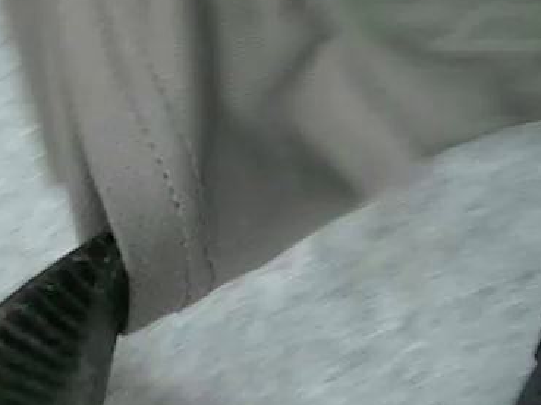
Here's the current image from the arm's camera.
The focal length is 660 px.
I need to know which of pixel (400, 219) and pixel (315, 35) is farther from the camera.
That would be pixel (400, 219).

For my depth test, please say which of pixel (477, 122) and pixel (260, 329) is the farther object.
Pixel (260, 329) is further.

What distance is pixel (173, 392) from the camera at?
Looks like 24.9 cm.

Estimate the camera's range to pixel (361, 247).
Its depth is about 22.7 cm.

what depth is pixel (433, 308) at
24.2 cm or so.

